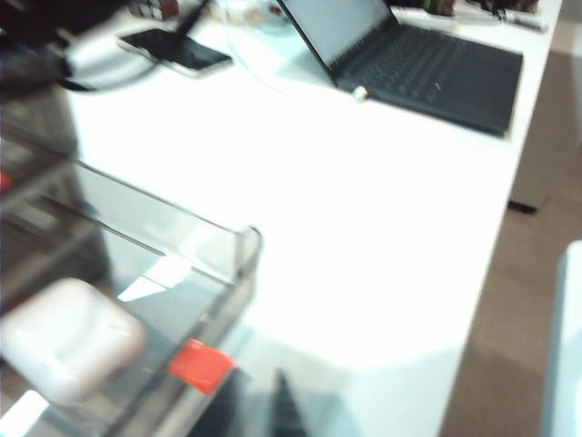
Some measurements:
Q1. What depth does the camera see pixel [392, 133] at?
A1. 45.7 centimeters

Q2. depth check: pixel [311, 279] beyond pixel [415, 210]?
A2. no

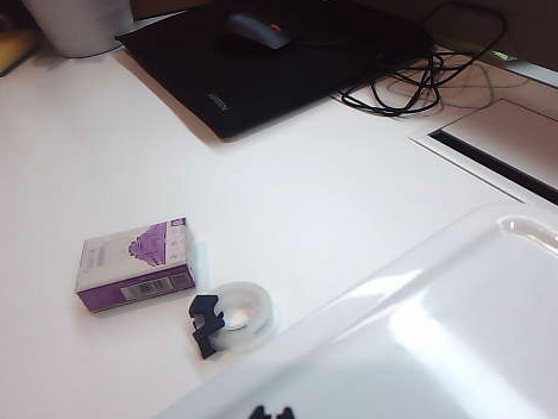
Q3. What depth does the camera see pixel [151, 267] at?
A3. 36.9 centimeters

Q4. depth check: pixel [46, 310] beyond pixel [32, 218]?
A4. no

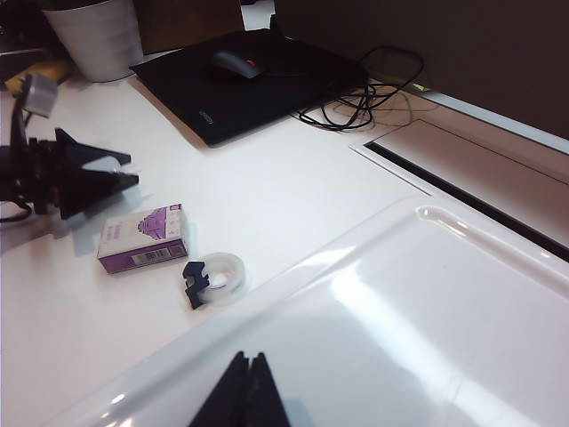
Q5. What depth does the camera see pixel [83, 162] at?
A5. 43.6 centimeters

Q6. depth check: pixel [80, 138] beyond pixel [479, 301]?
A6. yes

